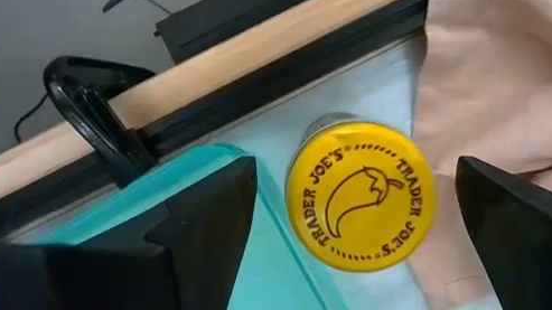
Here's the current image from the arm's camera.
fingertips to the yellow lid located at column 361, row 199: 0 millimeters left, 7 millimeters down, 3 millimeters back
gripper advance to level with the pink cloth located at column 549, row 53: 101 millimeters
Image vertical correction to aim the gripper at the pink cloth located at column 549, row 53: Up
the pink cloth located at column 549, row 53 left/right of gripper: Right
